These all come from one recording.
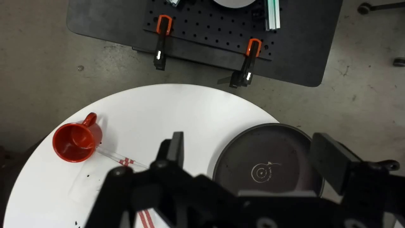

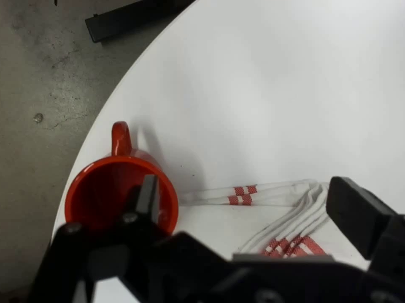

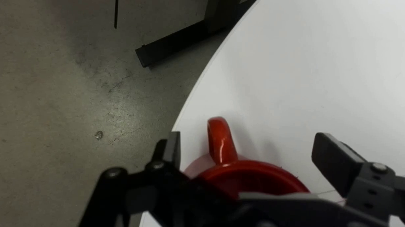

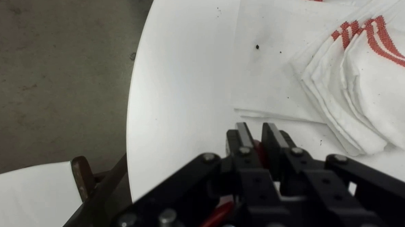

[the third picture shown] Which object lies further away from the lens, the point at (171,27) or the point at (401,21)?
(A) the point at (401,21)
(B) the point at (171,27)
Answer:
(B)
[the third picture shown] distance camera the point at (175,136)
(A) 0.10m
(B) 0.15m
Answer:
(B)
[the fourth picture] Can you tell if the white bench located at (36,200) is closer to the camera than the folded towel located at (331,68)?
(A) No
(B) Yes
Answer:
(A)
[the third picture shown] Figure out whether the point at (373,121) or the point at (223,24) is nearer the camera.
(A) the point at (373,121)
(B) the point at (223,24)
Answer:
(A)
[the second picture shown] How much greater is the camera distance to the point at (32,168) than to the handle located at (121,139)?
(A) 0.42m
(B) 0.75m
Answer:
(B)
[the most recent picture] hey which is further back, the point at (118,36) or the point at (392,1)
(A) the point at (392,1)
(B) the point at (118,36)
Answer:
(B)
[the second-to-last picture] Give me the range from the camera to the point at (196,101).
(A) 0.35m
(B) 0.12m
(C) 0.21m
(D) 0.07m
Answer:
(C)
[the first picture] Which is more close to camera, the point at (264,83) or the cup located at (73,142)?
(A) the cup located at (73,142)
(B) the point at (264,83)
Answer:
(A)
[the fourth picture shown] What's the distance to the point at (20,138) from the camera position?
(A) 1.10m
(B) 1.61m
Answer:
(A)
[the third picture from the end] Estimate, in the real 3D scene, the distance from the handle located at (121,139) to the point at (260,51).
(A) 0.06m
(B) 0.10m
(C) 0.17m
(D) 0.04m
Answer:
(C)
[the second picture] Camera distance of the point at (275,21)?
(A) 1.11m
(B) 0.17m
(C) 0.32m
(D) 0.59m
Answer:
(C)
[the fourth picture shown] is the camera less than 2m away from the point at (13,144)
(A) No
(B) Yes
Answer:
(B)
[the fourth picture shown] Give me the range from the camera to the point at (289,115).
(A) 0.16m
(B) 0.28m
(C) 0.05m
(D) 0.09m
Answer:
(B)
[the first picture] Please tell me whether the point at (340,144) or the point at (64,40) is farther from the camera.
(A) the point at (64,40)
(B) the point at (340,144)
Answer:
(A)
